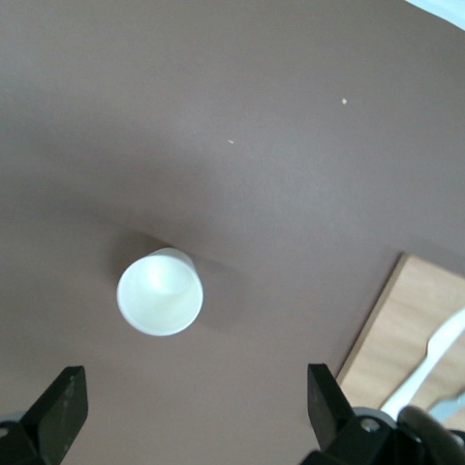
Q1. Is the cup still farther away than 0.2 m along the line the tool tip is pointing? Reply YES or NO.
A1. YES

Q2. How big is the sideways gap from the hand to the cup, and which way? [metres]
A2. left: 0.055 m

